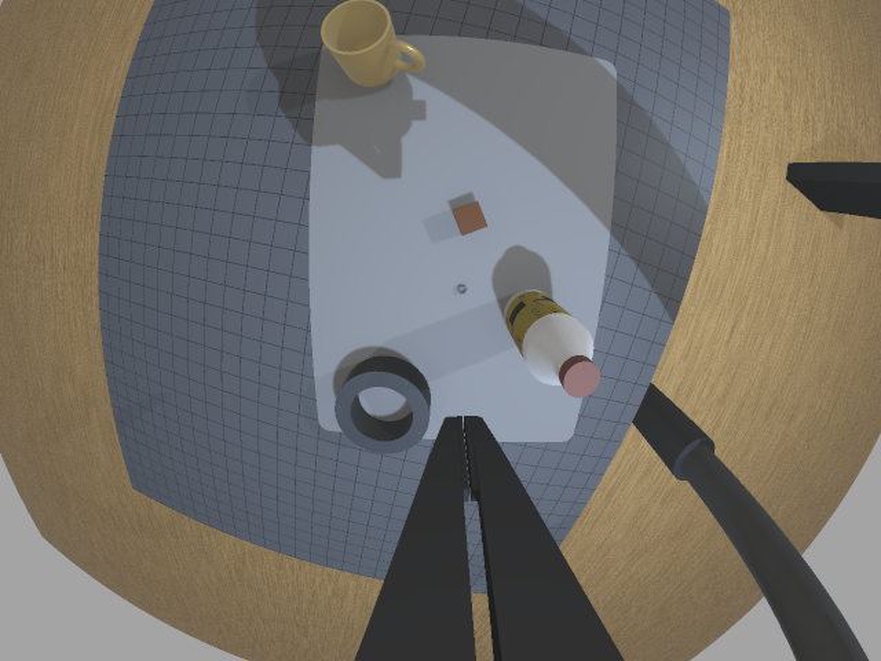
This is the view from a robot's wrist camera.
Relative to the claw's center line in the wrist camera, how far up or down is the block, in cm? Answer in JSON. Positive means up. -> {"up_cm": 6.6}
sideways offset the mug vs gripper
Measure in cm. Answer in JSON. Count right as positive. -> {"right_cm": -9.4}
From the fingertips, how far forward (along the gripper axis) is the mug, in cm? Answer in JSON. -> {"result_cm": 28.1}
